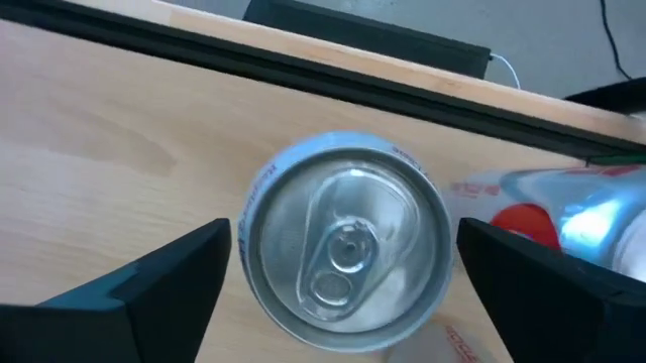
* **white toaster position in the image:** Not in frame
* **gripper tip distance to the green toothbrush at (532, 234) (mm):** Can't see any green toothbrush
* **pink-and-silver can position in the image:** (348, 247)
